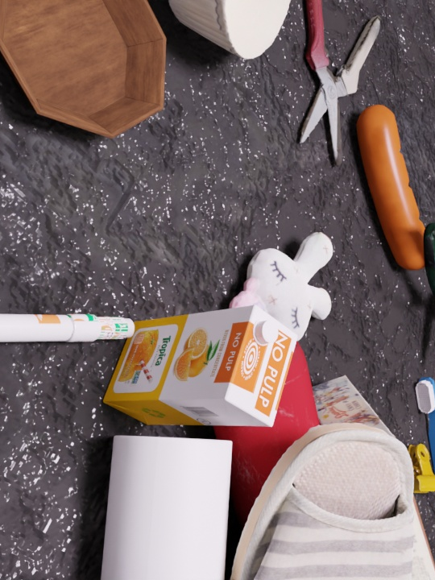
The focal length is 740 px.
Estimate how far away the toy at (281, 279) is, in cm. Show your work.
Opposite edges: (320, 231), (278, 321)
Physical span: about 7.8 cm
Apparent span = sqrt((320 - 278)^2 + (321 - 231)^2) = 99 px
Distance from the camera = focal length * physical span / apparent span = 740 * 7.8 / 99 = 58.3 cm
